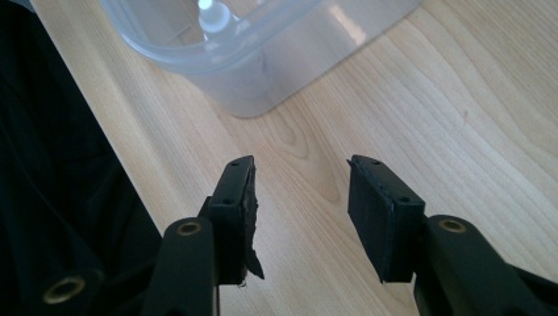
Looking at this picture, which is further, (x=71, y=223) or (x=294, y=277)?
(x=71, y=223)

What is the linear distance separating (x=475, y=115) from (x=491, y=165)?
0.034 m

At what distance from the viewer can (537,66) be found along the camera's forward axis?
0.610 ft

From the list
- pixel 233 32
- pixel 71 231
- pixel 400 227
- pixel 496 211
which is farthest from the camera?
pixel 71 231

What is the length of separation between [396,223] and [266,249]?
13.4 centimetres

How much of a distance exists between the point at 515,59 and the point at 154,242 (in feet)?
1.063

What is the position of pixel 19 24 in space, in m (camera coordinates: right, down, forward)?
(-0.282, -0.145, 0.310)

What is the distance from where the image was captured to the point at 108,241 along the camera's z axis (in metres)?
0.262

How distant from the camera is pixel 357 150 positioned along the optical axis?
7.64 inches

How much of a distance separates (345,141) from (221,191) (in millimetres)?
133

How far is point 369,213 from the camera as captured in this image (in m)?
0.088

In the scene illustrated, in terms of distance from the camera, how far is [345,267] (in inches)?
7.29

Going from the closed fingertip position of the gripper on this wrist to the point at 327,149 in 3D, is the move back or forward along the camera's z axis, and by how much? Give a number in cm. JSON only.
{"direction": "forward", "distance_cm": 8.4}

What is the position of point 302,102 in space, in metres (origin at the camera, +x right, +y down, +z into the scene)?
(0.017, -0.039, 0.203)

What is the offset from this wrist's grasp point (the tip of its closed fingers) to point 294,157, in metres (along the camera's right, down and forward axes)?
(0.002, -0.007, 0.086)

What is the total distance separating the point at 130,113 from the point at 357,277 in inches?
7.92

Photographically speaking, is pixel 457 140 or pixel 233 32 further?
pixel 457 140

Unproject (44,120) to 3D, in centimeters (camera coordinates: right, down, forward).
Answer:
(-21.9, -3.5, 26.5)

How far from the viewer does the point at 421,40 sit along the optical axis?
198 mm

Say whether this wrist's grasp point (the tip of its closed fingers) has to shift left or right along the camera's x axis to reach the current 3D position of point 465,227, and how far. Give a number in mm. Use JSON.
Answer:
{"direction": "right", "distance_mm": 36}

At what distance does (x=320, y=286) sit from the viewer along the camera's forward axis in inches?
7.31

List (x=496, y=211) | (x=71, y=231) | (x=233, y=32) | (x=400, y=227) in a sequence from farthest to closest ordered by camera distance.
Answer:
(x=71, y=231) > (x=496, y=211) > (x=233, y=32) > (x=400, y=227)

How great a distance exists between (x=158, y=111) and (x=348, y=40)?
0.489ft

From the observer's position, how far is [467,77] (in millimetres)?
191

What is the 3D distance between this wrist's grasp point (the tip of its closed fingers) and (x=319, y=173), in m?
0.085

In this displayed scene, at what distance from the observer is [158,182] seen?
8.24 inches
